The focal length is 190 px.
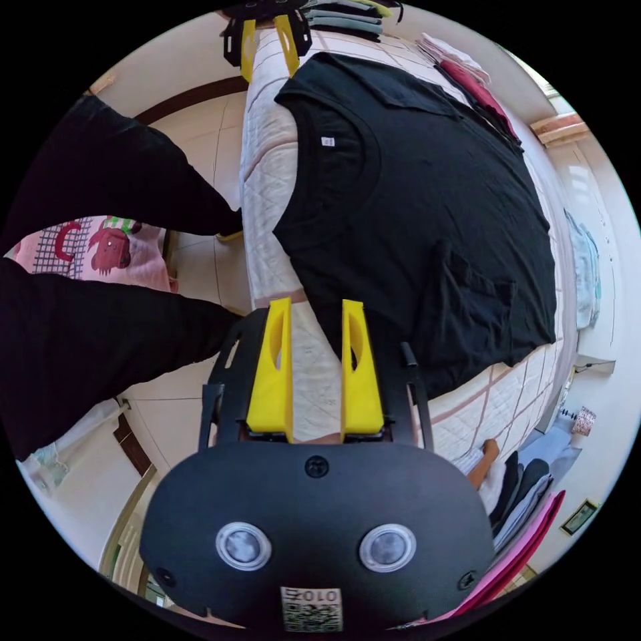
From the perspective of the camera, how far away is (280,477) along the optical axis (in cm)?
4.3

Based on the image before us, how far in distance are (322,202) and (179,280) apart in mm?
866

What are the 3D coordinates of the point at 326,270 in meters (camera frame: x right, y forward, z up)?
(0.006, 0.197, 0.062)

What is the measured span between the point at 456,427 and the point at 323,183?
0.445 meters

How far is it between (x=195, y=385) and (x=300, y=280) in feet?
2.926

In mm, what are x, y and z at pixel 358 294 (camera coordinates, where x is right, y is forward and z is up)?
(41, 202, 37)

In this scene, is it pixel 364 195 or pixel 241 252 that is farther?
pixel 241 252

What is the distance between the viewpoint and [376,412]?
0.066 meters

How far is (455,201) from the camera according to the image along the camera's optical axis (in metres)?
0.196

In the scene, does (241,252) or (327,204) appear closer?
(327,204)

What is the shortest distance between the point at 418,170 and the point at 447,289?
171 millimetres

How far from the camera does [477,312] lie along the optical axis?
0.229 meters

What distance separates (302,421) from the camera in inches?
9.17

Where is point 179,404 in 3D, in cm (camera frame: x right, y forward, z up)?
(-74.6, 76.8, -40.8)

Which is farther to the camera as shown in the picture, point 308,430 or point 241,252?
point 241,252

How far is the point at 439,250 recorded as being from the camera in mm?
202

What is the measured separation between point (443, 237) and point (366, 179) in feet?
0.412

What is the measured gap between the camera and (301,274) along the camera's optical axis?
0.660 feet

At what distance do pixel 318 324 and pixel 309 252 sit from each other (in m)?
0.082

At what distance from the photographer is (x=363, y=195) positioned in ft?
0.600

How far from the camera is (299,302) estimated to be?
0.213 metres
